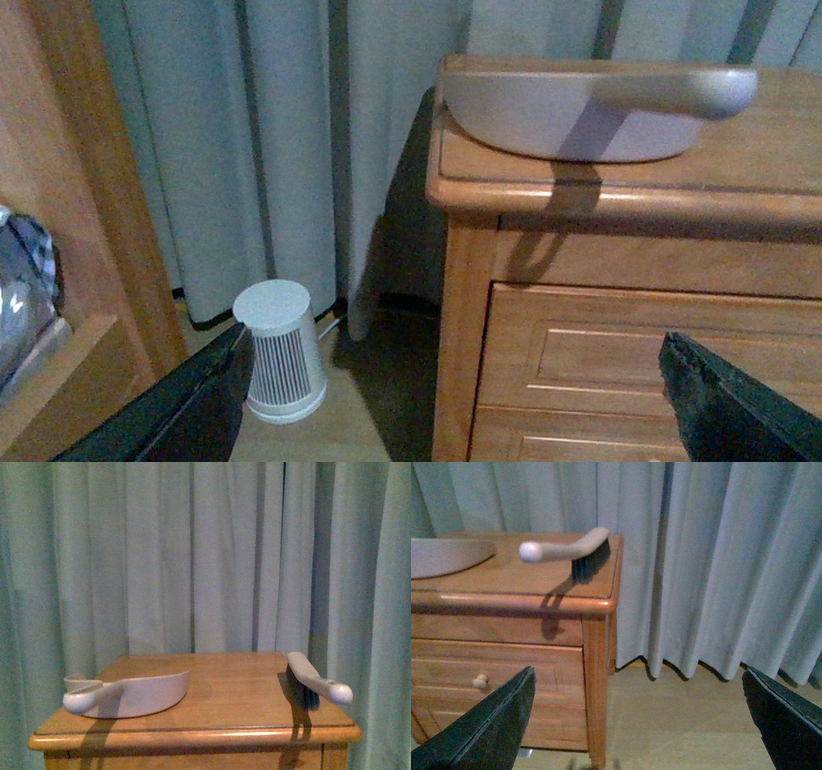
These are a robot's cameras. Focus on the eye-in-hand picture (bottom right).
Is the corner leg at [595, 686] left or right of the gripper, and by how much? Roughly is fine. left 5 centimeters
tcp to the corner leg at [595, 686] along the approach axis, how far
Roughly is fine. 27 centimeters
